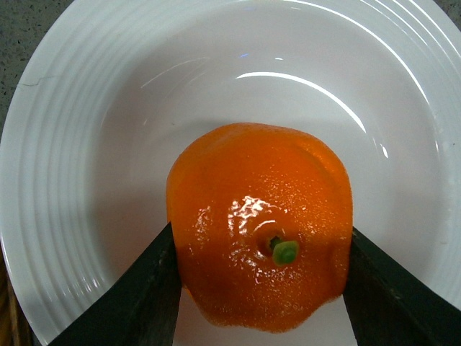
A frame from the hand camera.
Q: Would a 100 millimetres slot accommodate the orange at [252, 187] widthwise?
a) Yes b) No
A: a)
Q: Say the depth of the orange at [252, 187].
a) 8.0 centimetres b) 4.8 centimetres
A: a)
